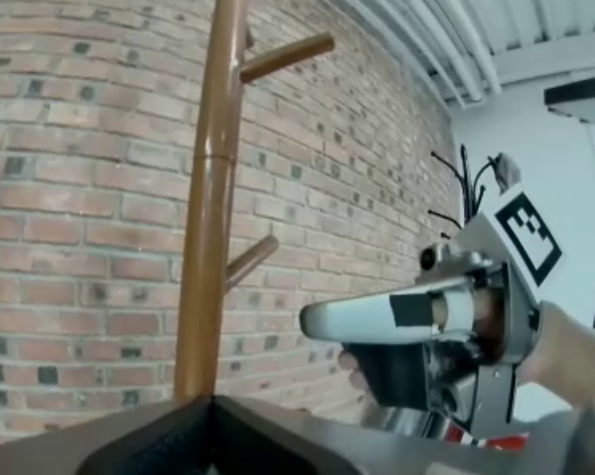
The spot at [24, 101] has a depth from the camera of 9.8 in.
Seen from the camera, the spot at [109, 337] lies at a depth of 13.2 in.
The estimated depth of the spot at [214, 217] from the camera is 6.1 in.
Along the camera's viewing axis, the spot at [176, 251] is 17.6 in out.
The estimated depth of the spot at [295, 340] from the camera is 26.1 in.
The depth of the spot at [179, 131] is 18.5 in.
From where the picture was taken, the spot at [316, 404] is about 28.8 in away.
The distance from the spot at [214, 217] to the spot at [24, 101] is 20.7 in.
